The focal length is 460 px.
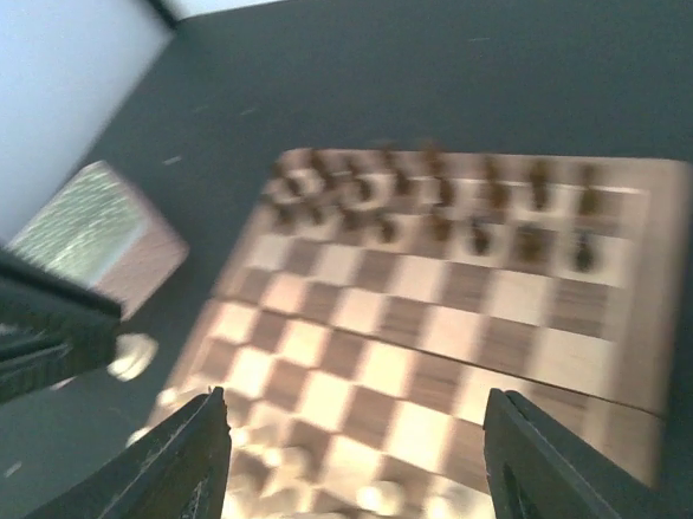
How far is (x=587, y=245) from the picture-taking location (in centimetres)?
23.9

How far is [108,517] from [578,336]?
0.761ft

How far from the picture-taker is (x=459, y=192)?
30.7cm

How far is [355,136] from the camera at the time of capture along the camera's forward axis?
0.414 metres

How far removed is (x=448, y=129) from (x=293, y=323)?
0.198 meters

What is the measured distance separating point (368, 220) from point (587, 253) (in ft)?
0.467

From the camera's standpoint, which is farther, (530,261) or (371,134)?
(371,134)

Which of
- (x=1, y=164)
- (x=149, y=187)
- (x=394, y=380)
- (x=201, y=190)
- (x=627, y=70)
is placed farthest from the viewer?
(x=1, y=164)

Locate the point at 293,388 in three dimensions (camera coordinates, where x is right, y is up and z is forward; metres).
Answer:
(-0.033, -0.080, 0.287)

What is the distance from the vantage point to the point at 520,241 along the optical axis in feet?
0.864

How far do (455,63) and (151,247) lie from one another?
31.4cm

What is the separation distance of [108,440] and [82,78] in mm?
557

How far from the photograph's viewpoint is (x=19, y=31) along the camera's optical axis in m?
0.604

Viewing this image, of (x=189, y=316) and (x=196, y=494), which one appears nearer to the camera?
(x=196, y=494)

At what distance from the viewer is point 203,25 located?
0.683m

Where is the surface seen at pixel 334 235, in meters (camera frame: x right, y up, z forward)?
(-0.009, 0.017, 0.335)

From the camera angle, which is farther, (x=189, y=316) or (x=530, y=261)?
(x=189, y=316)

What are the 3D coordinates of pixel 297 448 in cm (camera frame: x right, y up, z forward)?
(-2.8, -10.8, 26.4)

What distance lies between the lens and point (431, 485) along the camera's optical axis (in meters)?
0.229

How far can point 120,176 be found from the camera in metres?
0.562

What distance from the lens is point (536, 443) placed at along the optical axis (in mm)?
70

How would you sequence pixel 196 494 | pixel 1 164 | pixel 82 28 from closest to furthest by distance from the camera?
pixel 196 494 → pixel 1 164 → pixel 82 28

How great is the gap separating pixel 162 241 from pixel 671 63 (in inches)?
16.49
